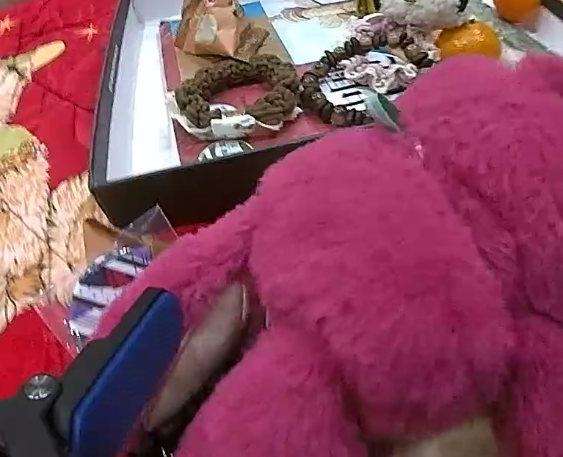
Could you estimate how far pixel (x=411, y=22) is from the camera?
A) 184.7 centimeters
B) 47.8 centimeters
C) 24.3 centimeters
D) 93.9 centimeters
C

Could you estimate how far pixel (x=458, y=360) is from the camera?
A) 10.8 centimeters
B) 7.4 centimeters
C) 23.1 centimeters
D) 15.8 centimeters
B

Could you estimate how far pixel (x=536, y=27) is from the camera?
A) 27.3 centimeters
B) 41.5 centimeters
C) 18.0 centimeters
A

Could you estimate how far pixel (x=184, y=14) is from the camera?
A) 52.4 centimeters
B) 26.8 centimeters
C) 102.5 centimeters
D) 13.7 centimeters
B

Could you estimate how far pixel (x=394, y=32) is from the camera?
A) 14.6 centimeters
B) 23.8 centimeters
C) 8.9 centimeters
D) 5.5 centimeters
B

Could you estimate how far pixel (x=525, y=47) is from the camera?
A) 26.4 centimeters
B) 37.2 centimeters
A

